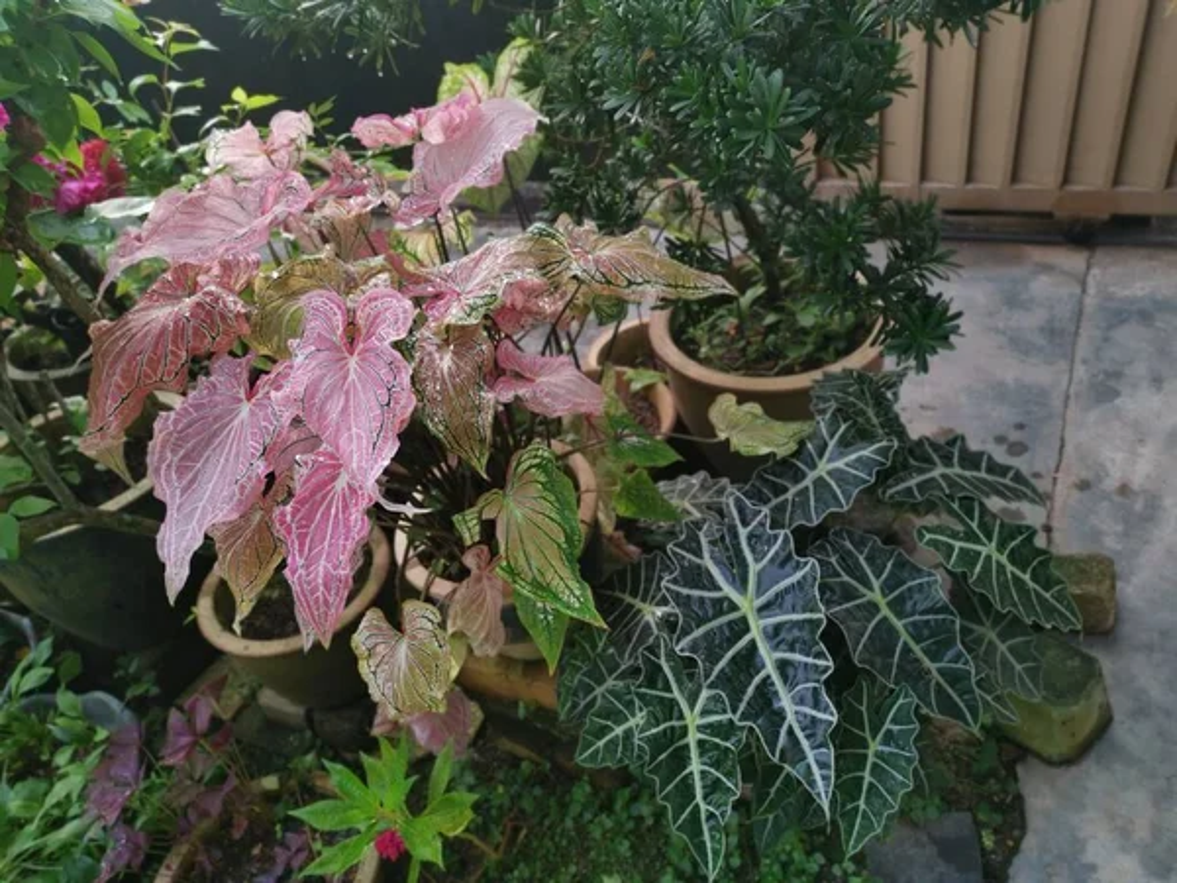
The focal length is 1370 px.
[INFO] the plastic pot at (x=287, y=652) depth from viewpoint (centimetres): 162
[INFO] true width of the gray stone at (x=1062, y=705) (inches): 5
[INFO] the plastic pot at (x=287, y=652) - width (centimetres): 23
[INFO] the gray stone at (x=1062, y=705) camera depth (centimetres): 155
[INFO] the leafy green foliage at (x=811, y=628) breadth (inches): 21
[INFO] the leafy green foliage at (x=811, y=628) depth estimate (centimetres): 138
